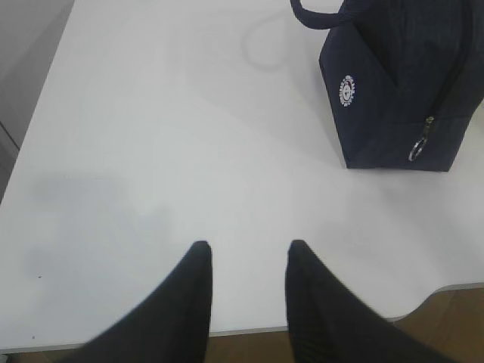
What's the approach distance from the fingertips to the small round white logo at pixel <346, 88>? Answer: About 32.2 centimetres, forward only.
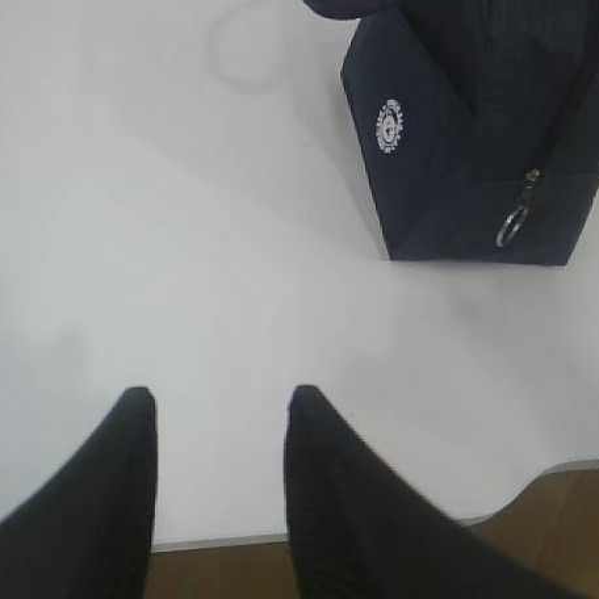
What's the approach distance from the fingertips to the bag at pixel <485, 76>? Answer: About 21.9 centimetres, forward only.
